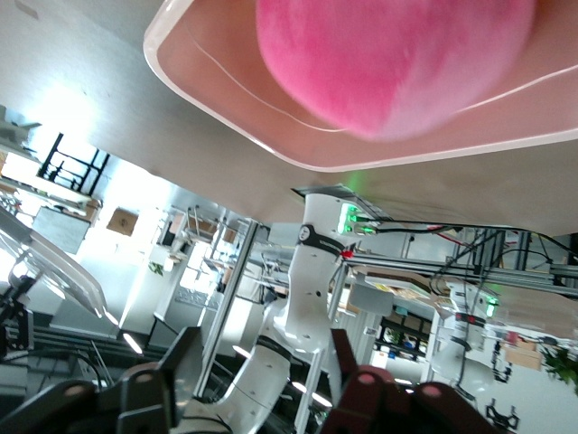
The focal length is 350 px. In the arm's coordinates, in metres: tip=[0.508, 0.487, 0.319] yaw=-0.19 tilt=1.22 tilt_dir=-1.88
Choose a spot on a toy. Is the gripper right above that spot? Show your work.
Toy: at (396, 64)
Going straight down, the gripper lands: above the picture
Error right in the picture ≈ 0.030 m
Error up in the picture ≈ -0.068 m
Picture right, in the arm's axes = (cos(yaw), sin(yaw)) = (cos(-0.19), sin(-0.19)) = (0.982, -0.189)
Picture up, in the arm's axes = (-sin(yaw), cos(yaw)) = (0.189, 0.982)
Move = error right × picture right + error up × picture up = 0.030 × (0.982, -0.189) + (-0.068) × (0.189, 0.982) = (0.017, -0.072) m
New position = tip + move = (0.508, 0.487) + (0.017, -0.072) = (0.525, 0.415) m
Length of the move = √(0.017² + (-0.072)²) = 0.074 m
Lined up (within 0.02 m)? 0.074 ≥ 0.02, so no
